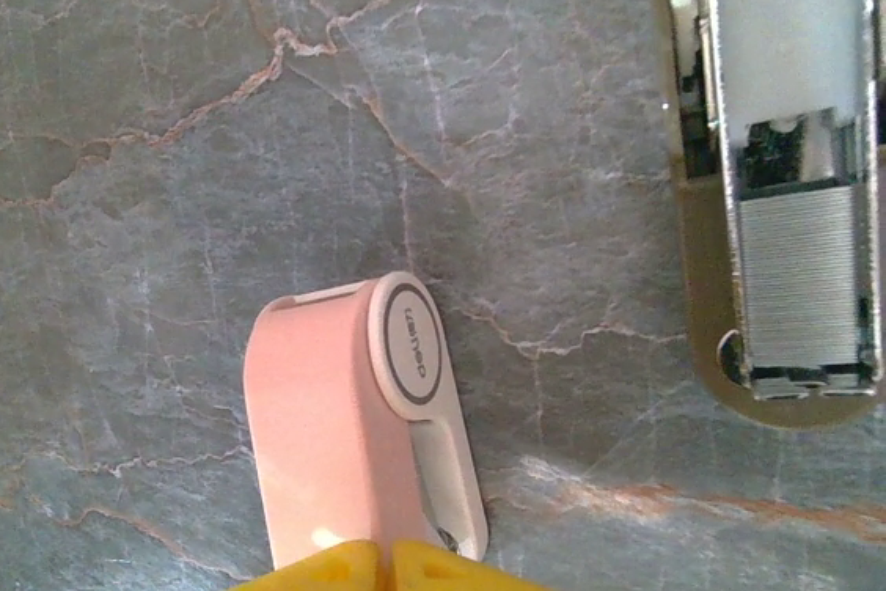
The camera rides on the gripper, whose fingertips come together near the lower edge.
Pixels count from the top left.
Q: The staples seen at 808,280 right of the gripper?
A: yes
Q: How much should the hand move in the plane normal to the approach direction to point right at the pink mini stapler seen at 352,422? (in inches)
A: 0.2 to the left and 0.8 up
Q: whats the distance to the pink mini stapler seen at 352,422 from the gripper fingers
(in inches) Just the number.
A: 0.9
